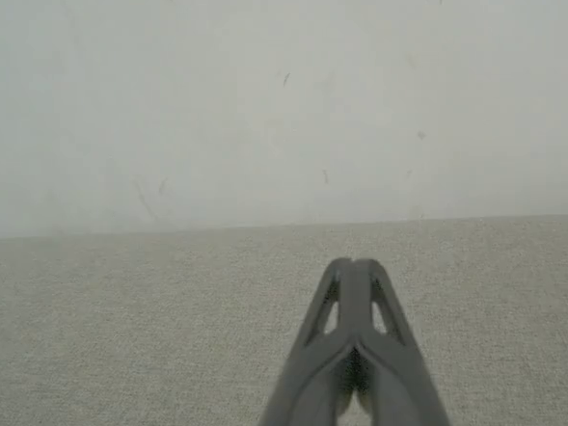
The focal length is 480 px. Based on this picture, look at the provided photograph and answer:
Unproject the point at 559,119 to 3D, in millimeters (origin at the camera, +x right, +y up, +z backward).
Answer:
(313, 108, -502)

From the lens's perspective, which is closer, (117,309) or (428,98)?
(117,309)

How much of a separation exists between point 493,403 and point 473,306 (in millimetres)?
82

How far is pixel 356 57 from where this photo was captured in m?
0.527

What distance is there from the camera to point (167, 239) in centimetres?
50.9

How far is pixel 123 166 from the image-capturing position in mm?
683

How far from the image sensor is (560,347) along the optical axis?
0.866ft

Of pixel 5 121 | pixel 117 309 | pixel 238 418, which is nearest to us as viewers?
pixel 238 418

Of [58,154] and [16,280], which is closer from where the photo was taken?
[16,280]

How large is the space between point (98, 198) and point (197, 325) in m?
0.437

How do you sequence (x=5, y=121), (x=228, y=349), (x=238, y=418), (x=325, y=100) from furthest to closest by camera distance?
(x=5, y=121), (x=325, y=100), (x=228, y=349), (x=238, y=418)

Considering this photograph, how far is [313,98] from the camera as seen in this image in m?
0.565

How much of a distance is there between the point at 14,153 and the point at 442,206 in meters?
0.591

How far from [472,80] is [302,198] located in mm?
260

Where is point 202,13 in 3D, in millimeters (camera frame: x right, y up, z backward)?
(-90, 222, -548)

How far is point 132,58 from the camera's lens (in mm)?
598

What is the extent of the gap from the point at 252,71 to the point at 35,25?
0.874ft

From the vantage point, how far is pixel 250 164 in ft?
2.077

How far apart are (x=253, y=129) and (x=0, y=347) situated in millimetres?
348

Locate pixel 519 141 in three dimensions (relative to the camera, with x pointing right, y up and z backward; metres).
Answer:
(0.275, 0.085, -0.527)

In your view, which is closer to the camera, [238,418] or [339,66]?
[238,418]

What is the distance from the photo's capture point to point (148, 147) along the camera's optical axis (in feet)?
2.158

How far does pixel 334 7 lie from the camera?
50.7 cm
